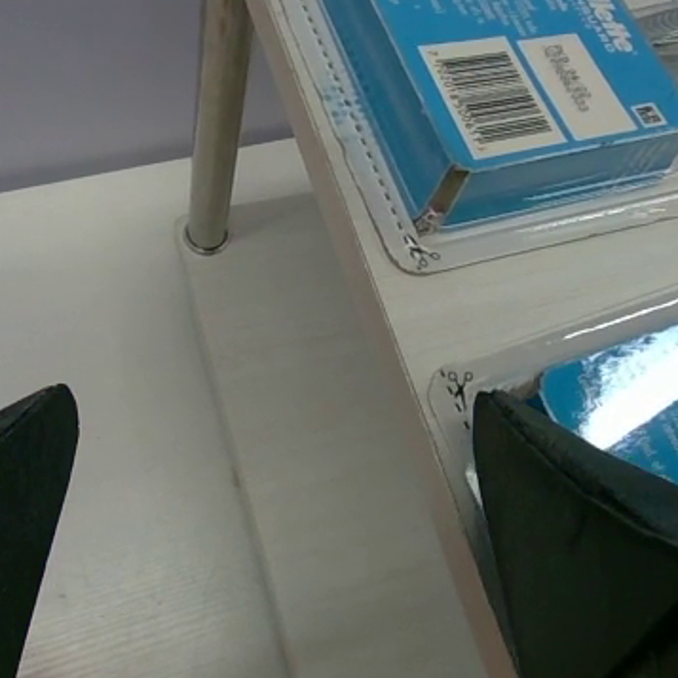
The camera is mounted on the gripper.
> Left or right: which direction should I push the shelf leg at (x=223, y=21) to widen its gap from the photo's centre line?
Options: right | left
left
> If a pan meant to centre the blue-and-white box at (x=515, y=88) went the wrong way, which edge of the view would the blue-and-white box at (x=515, y=88) drift toward, right or left?
Options: right | left
right
> Is the horizontal gap from the shelf leg at (x=223, y=21) to the right edge bigger than half the image width?
Options: yes | no
yes
